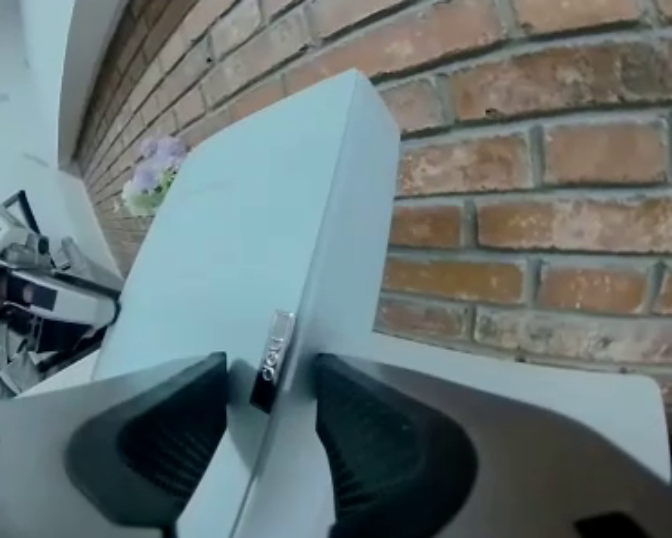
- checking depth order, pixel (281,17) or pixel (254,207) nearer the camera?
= pixel (254,207)
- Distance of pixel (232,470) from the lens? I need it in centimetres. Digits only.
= 10.7
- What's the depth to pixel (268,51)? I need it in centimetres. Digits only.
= 26.9
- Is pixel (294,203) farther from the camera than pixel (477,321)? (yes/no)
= No
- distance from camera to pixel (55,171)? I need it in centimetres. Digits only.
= 130.2
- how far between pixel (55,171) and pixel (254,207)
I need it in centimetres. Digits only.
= 246.4
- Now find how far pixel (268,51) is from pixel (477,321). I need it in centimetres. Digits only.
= 40.7
